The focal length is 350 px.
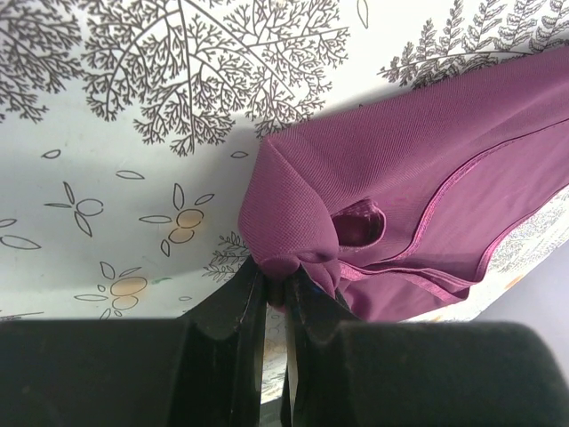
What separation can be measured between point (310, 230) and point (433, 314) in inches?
13.77

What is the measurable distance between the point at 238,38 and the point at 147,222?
62 mm

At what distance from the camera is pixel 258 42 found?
0.088 m

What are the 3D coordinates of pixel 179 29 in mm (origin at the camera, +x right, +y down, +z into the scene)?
(-22, -42, 78)

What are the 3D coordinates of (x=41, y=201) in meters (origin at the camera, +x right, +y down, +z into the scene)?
(-0.062, -0.004, 0.090)

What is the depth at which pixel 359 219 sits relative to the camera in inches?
6.38

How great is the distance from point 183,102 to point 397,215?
13.5 centimetres

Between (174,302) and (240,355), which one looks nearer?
(240,355)

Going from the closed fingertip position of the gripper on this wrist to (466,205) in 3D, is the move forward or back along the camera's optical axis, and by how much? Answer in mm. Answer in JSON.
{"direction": "forward", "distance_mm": 70}

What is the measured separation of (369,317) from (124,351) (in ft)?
0.782

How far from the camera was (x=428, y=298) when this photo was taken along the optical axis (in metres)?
0.278

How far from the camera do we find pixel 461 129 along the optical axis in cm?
13.2

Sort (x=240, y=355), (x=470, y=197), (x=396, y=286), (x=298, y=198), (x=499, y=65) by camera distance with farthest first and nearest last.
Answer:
(x=396, y=286), (x=470, y=197), (x=499, y=65), (x=298, y=198), (x=240, y=355)

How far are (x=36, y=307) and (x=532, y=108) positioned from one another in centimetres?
21.9

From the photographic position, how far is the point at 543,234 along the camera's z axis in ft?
1.261

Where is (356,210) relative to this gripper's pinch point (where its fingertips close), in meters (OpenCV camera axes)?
(0.036, -0.021, 0.007)

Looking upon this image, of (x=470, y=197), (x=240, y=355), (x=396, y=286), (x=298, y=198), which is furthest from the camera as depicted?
(x=396, y=286)

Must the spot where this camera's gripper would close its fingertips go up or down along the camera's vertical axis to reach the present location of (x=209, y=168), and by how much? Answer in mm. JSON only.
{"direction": "up", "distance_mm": 33}

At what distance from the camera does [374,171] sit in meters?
0.125

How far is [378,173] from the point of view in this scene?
12.6 centimetres

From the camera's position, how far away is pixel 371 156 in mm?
123

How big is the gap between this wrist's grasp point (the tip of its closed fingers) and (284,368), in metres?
0.171

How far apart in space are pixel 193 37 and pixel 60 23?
0.087 ft

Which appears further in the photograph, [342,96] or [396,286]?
[396,286]

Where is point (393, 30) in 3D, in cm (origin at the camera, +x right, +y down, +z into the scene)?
(3.5, -5.6, 10.5)

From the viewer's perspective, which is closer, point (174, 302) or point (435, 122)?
point (435, 122)

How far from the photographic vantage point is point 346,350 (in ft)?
0.118
